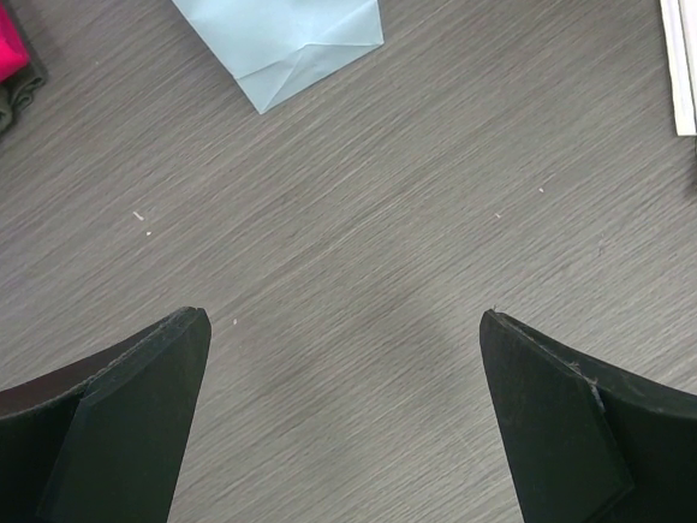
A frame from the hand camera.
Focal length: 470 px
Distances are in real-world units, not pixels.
The estimated distance from pixel column 440, row 27 to pixel column 615, row 425 is 14 inches.
The direct distance between pixel column 361, row 238 and pixel column 180, row 319 works out to 9 inches.
The picture puts pixel column 440, row 27 at a depth of 14 inches.
From the viewpoint of this photo, pixel column 615, row 425 is 3 inches away.
